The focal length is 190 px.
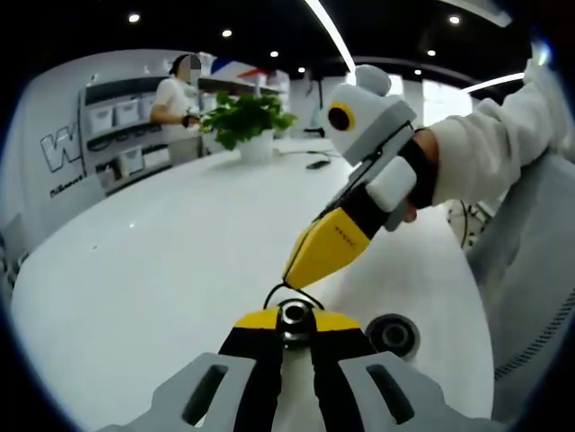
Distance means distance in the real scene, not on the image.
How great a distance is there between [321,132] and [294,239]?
77.62 inches

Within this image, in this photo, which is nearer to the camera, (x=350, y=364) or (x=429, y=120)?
(x=350, y=364)

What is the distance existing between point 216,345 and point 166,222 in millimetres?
272

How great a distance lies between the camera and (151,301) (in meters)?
0.145

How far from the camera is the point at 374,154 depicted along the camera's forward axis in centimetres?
14.9

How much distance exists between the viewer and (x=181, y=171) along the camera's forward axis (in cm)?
77.3

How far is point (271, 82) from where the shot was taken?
11.113 feet

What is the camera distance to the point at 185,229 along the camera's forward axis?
278 mm

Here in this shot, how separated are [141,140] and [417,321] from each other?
9.412 ft

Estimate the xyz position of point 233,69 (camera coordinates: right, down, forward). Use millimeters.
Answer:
(-1164, -2979, 2754)

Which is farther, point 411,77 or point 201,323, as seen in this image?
point 411,77

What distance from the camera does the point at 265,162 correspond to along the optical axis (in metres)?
0.720

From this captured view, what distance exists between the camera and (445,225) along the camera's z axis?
0.242 meters

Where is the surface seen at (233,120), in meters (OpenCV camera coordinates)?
(-0.215, -0.367, 0.602)

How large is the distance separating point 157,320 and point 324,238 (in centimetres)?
16.6

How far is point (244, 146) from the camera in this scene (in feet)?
2.264

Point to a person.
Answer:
[175, 94]

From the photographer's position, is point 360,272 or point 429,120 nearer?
point 360,272

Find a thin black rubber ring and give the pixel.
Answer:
(289, 293)
